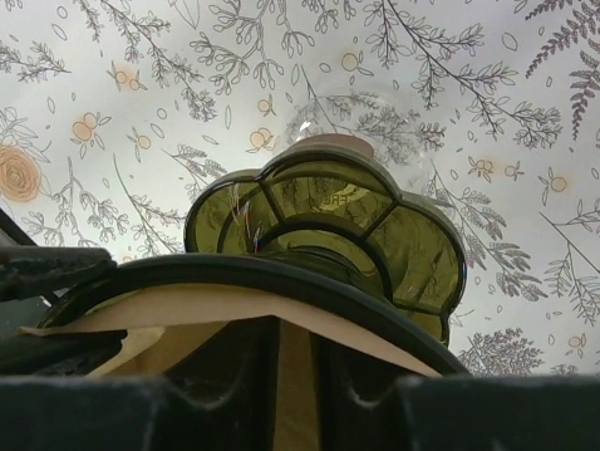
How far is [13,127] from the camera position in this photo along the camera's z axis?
0.321 meters

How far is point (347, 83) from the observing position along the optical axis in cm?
27.4

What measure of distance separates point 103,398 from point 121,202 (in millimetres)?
315

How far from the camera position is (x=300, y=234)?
15.1cm

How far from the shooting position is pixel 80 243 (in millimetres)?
347

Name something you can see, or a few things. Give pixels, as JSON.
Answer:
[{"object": "tan paper coffee filter", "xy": [190, 308]}]

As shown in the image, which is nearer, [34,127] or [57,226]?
[34,127]

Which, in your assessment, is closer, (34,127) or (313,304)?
(313,304)

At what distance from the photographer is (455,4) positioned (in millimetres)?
249

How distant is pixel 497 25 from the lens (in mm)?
249

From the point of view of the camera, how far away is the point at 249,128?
11.55 inches

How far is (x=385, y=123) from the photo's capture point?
278mm

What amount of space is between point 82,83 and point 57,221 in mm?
101

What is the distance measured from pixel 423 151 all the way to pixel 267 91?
0.095 meters

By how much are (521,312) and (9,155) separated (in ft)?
1.152

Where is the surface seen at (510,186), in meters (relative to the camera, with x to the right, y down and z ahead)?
(0.120, -0.022, 0.279)

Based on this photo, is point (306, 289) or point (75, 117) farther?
point (75, 117)

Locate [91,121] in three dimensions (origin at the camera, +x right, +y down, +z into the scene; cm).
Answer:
(-13.1, -6.5, 31.0)
